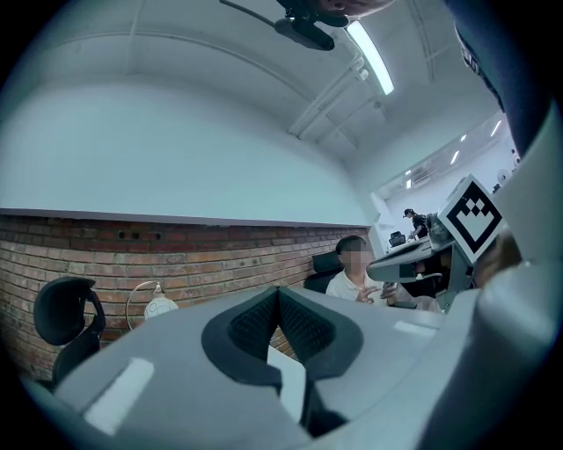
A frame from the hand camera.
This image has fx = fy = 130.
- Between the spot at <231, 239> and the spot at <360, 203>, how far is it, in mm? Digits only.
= 2559
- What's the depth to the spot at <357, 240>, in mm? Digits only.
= 805
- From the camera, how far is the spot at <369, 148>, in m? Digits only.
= 2.386
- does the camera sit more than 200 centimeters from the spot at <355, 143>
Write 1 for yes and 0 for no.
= 1
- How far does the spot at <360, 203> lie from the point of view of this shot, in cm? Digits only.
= 239.8
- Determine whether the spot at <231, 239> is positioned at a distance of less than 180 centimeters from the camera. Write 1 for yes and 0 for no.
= 1
